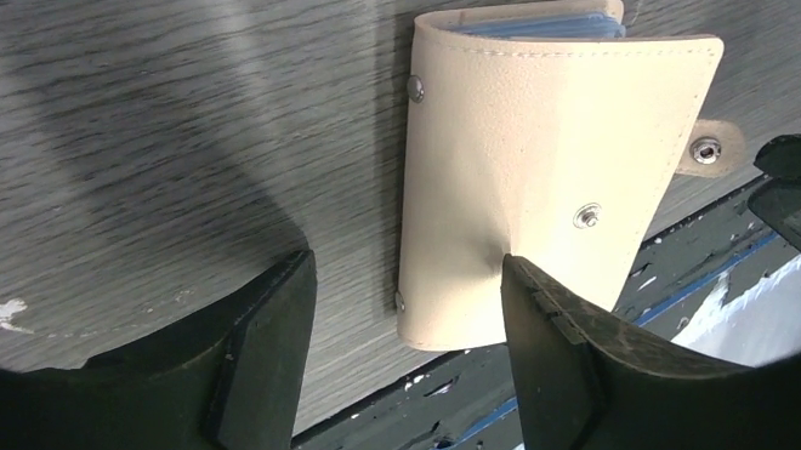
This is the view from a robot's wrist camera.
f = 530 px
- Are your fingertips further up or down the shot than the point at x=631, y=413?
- up
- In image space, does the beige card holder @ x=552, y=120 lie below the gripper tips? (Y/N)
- N
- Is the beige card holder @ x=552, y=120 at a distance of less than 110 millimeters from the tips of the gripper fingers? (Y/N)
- Y
